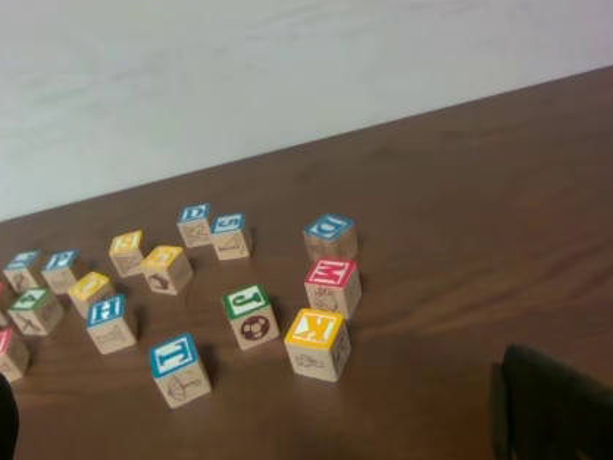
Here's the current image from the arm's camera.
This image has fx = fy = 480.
Which half, top or bottom, does the block located at (x=178, y=371) occupy after the frame is given a three-quarter turn anticlockwise?
a: bottom b: top
-> b: top
After a vertical cut through the gripper's center, which piece, right or left, should I keep to hold on to the small pale wooden cube located at (x=168, y=272)?
a: left b: right
-> a: left
If the block located at (x=178, y=371) were knocked straight sideways toward the farther of the photo's left and right edges, which edge would it head for, left or right?
a: right b: left
-> a: right
